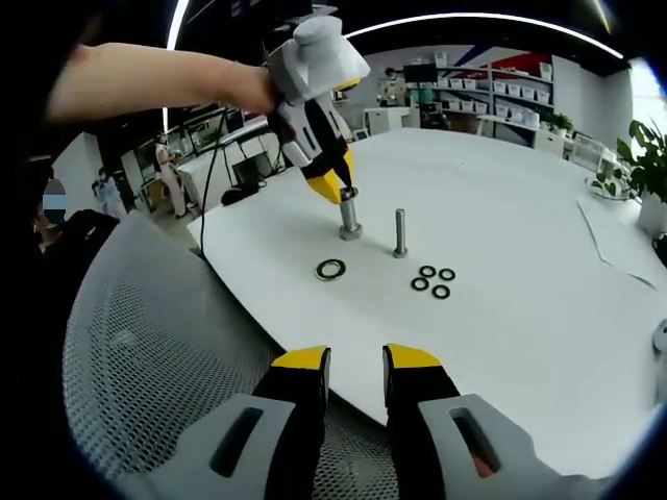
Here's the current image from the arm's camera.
1. depth check: the bare stud @ (x=400, y=231) vs the spot at pixel (x=347, y=330), which is farther
The bare stud @ (x=400, y=231).
2. Where along the depth axis is the large dark washer @ (x=331, y=270), counting from the camera?
Approx. 257 mm.
3. What's the z-distance of the spot at pixel (x=414, y=278) from the camera?
Approx. 225 mm.
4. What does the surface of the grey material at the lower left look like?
It has a mesh-like texture covered in tiny dots or holes.
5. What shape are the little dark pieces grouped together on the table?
Small rings
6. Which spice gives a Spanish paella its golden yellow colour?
Saffron
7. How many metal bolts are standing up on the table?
Two
8. What's the range from the camera to the spot at pixel (x=372, y=248)?
Approx. 277 mm.
